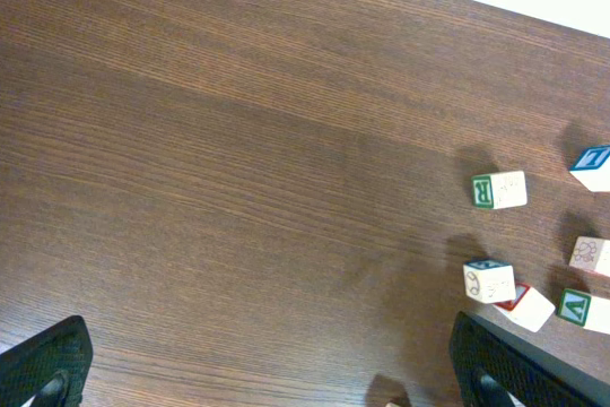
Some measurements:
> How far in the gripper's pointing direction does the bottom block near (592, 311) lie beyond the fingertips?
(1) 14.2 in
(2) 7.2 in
(2) 7.2 in
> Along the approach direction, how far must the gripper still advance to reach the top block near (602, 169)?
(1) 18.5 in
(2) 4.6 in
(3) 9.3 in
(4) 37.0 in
(3) 9.3 in
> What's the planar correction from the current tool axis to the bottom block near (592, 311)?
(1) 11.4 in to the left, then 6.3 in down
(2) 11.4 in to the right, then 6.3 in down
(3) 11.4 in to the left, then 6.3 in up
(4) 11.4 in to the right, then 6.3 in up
(2) 11.4 in to the right, then 6.3 in down
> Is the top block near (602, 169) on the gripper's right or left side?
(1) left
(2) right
(2) right
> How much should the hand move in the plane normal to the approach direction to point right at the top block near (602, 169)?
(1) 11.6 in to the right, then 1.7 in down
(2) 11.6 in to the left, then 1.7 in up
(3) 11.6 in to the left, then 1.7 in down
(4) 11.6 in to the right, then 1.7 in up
(1) 11.6 in to the right, then 1.7 in down
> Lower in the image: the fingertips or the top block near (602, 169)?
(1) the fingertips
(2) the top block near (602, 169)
(1) the fingertips
